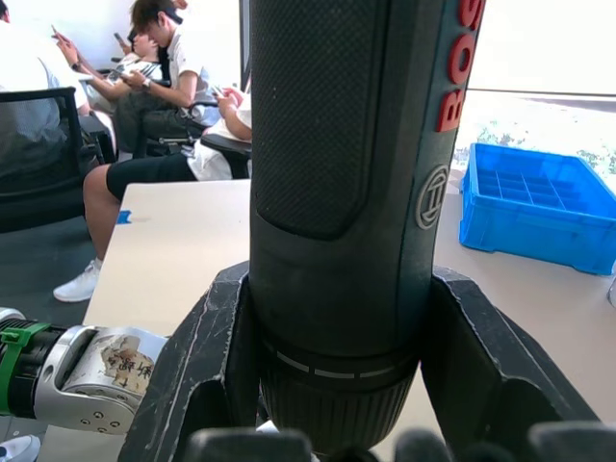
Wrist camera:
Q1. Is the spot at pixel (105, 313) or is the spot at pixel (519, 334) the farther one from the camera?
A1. spot at pixel (105, 313)

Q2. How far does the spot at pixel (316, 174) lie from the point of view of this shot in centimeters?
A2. 5.9

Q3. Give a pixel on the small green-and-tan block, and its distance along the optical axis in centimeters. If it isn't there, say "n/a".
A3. n/a

